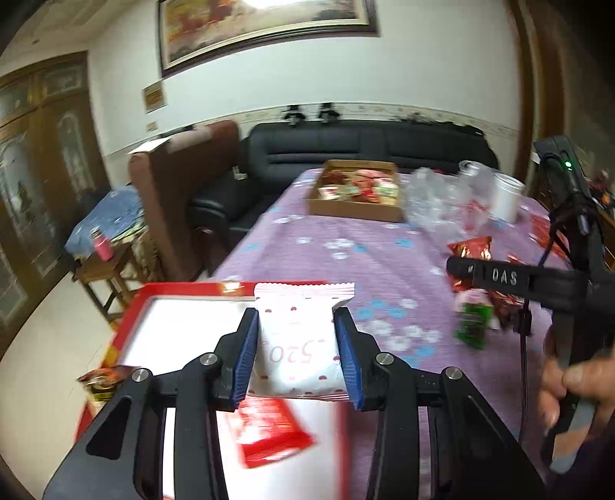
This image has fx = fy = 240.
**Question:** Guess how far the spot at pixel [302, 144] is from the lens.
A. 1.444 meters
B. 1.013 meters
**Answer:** A.

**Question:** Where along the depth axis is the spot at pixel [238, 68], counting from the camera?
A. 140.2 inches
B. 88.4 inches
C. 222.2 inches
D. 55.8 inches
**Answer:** D.

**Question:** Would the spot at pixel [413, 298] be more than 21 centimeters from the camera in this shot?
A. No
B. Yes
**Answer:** B.

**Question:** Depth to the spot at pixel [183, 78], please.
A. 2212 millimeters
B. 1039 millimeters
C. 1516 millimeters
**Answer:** C.

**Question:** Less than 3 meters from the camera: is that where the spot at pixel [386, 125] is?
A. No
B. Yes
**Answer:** B.

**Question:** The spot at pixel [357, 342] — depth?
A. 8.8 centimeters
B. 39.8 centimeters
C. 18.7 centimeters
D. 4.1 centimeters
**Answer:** A.

